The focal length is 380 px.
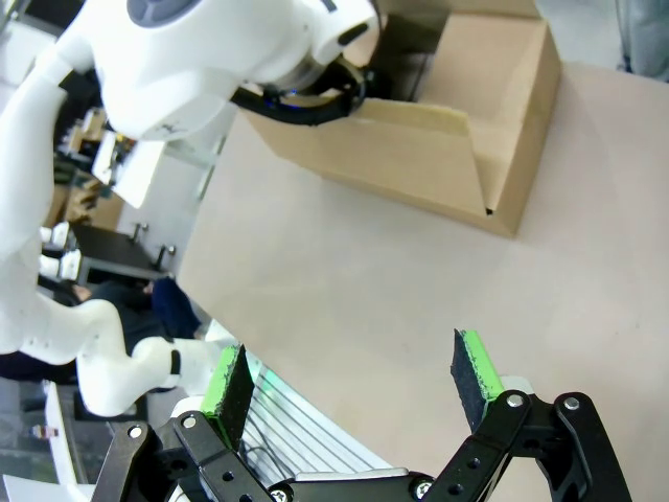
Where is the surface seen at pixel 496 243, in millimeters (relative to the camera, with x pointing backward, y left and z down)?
(-438, -198, -20)

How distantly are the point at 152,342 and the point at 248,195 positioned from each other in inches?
14.82

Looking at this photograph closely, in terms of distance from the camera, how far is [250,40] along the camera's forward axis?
230mm

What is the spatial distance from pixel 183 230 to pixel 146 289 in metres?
0.68

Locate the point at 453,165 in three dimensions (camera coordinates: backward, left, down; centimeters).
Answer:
(-32.2, -10.6, -8.3)

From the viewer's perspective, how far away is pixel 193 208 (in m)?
2.80

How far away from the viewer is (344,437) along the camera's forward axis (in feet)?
2.21

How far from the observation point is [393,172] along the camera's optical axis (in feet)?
1.33

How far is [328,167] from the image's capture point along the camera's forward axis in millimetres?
505

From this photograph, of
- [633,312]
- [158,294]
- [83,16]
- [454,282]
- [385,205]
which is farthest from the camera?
[158,294]

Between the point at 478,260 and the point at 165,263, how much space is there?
293.5 centimetres

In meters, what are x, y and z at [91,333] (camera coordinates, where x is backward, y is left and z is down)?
(-0.604, 0.454, 0.138)

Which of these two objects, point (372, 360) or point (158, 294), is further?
point (158, 294)

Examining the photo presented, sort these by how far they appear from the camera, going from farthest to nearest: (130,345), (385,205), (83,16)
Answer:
(130,345) > (385,205) > (83,16)

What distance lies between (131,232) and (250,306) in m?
3.59

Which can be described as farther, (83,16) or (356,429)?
(356,429)

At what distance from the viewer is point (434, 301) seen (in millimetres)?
476

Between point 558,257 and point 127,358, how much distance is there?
74.0cm

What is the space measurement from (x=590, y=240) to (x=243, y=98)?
1.296 feet

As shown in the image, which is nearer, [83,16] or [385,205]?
[83,16]

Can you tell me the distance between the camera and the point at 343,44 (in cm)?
29.7

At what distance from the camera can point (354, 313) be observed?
55.1 cm

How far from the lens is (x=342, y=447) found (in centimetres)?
67.2
